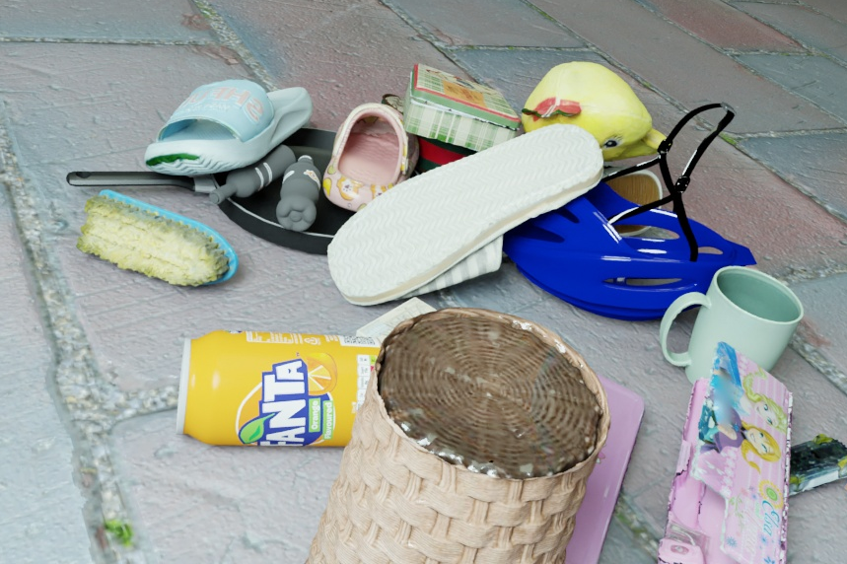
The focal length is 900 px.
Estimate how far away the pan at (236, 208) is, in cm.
91.6
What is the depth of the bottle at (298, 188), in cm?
86.6
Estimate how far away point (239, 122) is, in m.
0.855
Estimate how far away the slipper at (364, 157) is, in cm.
94.2
